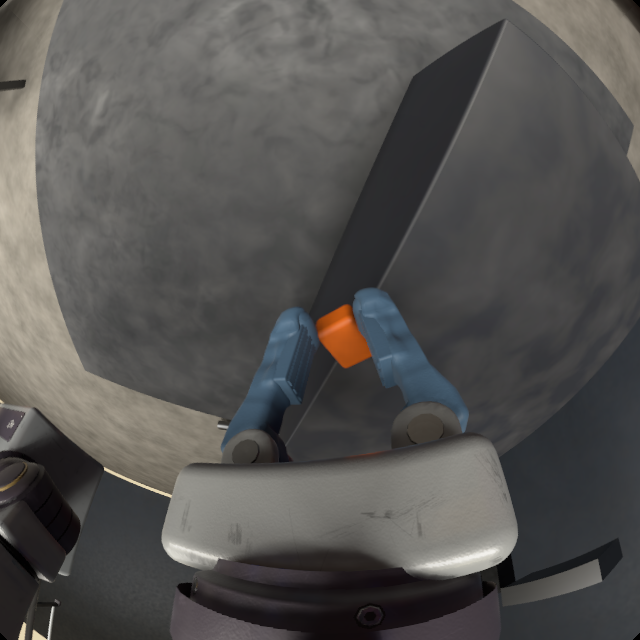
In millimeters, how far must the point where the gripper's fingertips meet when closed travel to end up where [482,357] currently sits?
112

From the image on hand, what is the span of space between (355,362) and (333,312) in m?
0.027

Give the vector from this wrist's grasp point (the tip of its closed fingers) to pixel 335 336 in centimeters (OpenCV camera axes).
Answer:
(0.0, 0.8, -0.1)

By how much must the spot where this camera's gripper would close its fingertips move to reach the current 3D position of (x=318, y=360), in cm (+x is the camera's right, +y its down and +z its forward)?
(-0.8, 3.2, 8.4)

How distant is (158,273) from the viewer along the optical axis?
1.003ft

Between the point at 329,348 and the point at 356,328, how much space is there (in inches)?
0.65

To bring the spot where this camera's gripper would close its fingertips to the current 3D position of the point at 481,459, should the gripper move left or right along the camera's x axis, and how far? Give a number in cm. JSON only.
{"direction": "right", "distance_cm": 2.0}

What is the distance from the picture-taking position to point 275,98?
7.53 inches

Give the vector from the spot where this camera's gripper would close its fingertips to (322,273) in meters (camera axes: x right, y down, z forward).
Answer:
(-0.004, -0.052, 0.181)

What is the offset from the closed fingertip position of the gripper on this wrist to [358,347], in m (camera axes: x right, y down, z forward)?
(0.011, 0.014, 0.003)

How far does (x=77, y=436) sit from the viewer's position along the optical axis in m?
2.830

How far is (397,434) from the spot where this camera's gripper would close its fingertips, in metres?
0.070

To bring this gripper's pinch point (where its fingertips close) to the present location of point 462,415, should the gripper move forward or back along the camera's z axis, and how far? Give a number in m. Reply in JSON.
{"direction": "back", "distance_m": 0.062}

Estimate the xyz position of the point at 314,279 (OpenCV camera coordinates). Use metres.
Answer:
(-0.006, -0.047, 0.309)

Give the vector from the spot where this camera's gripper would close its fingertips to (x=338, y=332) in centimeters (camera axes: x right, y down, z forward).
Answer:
(0.1, 0.6, -0.2)

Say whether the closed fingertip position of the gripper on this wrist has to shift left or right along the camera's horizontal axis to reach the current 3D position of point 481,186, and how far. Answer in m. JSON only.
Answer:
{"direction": "right", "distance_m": 0.066}

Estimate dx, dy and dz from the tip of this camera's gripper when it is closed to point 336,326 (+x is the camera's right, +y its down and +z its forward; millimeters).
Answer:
(0, 4, -4)

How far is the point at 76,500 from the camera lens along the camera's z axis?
0.679ft

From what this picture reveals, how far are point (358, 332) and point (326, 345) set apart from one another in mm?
16

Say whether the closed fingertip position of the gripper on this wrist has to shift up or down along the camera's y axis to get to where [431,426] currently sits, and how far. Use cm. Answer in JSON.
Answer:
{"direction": "down", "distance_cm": 2.7}
